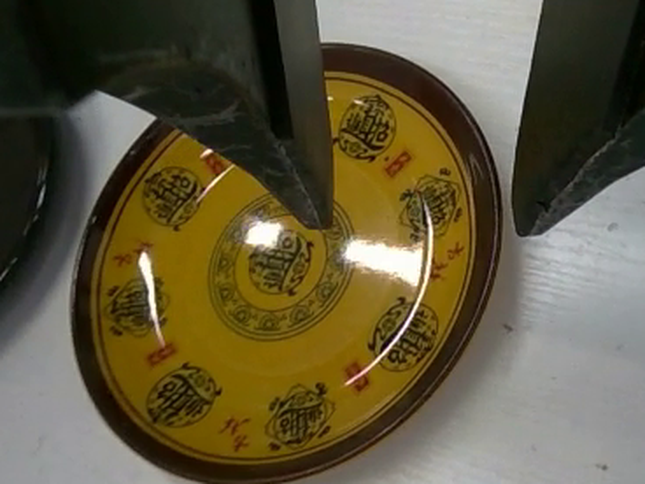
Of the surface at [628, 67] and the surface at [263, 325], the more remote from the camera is the surface at [263, 325].
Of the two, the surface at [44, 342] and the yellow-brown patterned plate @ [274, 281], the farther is the surface at [44, 342].
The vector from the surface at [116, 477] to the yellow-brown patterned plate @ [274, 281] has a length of 0.08 metres.
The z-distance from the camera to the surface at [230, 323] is 0.23 metres.
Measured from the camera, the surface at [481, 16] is 0.25 metres away.
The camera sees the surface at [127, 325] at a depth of 0.25 metres.
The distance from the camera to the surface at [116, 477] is 0.23 metres.
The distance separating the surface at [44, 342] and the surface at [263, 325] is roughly 0.10 metres.
